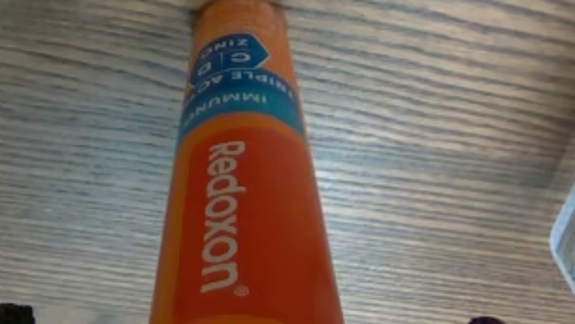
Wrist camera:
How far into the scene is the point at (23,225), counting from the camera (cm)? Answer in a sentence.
The camera is 21 centimetres from the point at (23,225).
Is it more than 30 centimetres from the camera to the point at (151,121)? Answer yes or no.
no
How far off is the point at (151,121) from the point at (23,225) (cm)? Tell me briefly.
Best guess: 6 centimetres.
